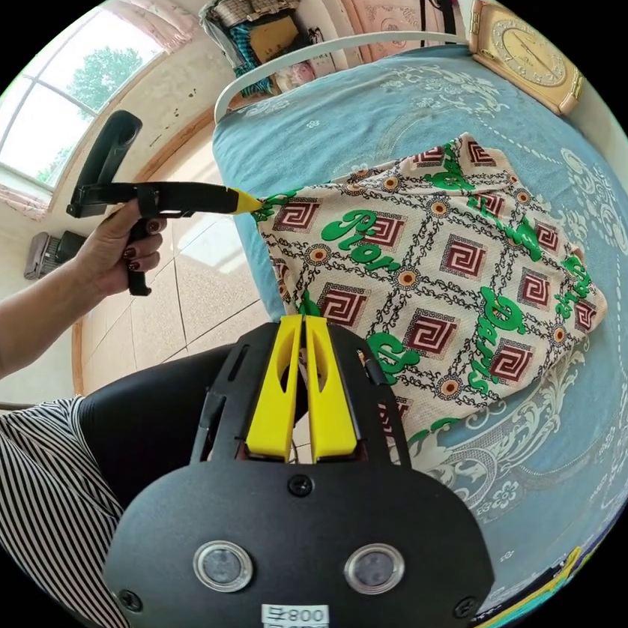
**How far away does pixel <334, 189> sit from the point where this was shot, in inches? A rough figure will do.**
10 inches

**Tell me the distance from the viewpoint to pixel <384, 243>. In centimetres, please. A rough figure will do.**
23 centimetres

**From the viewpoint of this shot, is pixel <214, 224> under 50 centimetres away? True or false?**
false

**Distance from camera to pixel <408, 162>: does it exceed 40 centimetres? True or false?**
false

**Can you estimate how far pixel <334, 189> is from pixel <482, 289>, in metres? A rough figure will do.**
0.21 metres

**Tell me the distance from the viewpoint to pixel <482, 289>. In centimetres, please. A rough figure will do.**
20 centimetres

